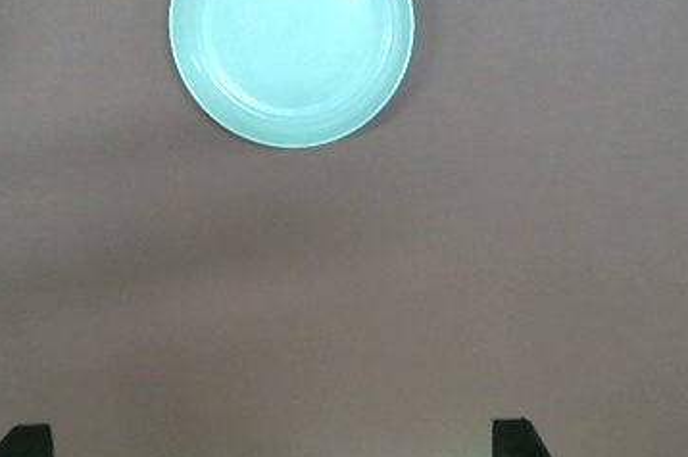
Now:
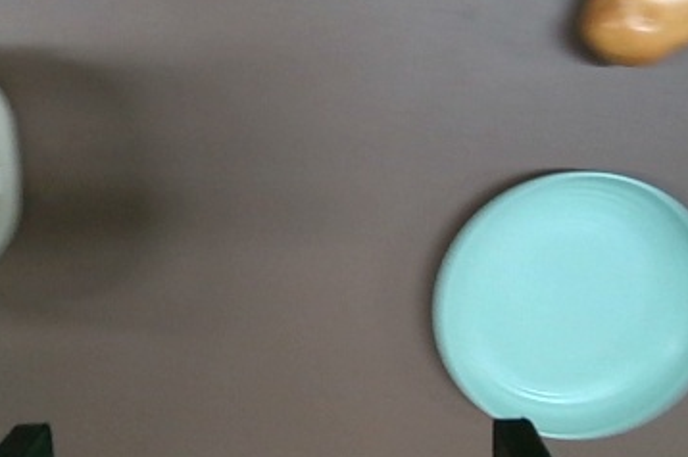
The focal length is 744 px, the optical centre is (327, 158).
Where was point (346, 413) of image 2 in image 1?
[140, 167]
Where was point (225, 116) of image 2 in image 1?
out of view
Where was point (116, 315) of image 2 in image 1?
out of view
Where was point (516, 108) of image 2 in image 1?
out of view
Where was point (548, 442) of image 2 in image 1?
[315, 159]
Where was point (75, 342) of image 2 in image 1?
out of view
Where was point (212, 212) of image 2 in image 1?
out of view
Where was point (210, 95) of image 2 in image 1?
out of view
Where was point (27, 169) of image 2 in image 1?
out of view
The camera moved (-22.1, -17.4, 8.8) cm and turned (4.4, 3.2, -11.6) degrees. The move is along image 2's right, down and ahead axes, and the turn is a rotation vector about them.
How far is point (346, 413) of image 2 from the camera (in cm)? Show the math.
Same point in image 1: (140, 167)
Lens distortion: small
Corrected for the turn = (140, 167) rotated by (-4.4, -3.2, 11.6) degrees = (91, 182)
Shift in x = 91 − 346 = -255 px
Pixels from centre = 91 − 327 = -236 px
Depth = (focal length × move right − pixels from centre × move ahead) ÷ shift = (744 × (-22.1) − (-236) × 8.8) ÷ (-255) = (-16442.4 − (-2076.8)) ÷ (-255) = -14365.6 ÷ (-255) = 56.3 cm
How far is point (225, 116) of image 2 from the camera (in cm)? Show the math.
Same point in image 1: out of view, so can't triangulate
Estimated depth ≈ 52.4 cm
